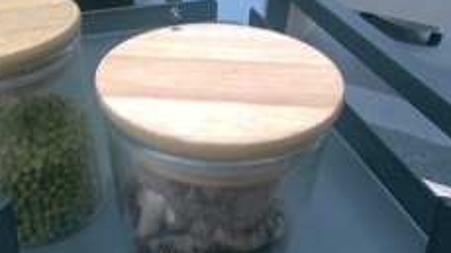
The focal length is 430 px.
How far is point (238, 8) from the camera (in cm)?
151.1
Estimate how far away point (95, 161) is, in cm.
17.8
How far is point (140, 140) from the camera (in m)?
0.097
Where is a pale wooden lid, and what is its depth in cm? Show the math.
Pixel: (220, 91)
Edge pixels: (99, 92), (342, 92)
Apparent span = 342 - 99 = 243 px
Physical span ~ 6.0 cm
Depth = focal length * physical span / apparent span = 430 * 6.0 / 243 = 10.6 cm
